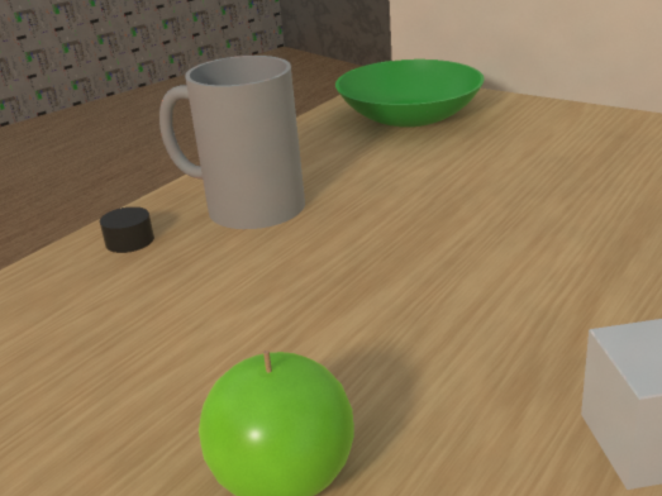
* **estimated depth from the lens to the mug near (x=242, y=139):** 58.9 cm
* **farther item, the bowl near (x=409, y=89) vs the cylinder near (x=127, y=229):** the bowl
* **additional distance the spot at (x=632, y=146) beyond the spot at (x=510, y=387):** 27.4 cm
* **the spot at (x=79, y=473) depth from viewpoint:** 40.5 cm
